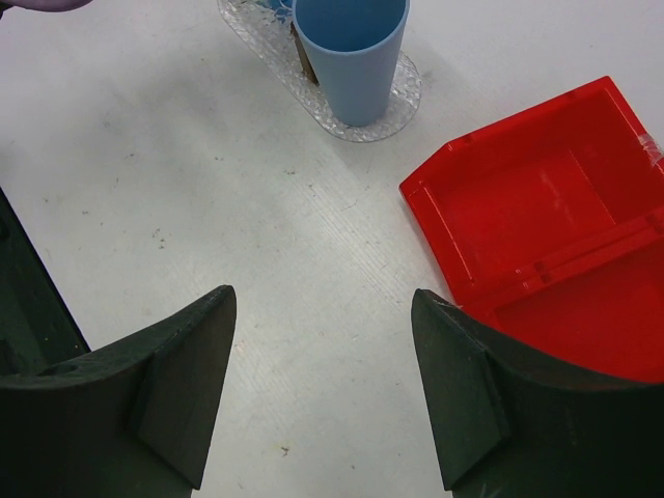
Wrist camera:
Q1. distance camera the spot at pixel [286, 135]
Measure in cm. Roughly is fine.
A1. Its depth is about 43 cm.

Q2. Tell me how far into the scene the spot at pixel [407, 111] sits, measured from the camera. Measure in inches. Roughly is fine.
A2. It's about 16 in away.

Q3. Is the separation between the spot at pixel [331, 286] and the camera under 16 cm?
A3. No.

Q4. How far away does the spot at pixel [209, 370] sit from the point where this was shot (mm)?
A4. 118 mm from the camera.

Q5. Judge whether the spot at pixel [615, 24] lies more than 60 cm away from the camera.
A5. No.

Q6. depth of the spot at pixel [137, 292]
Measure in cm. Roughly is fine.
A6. About 41 cm from the camera.

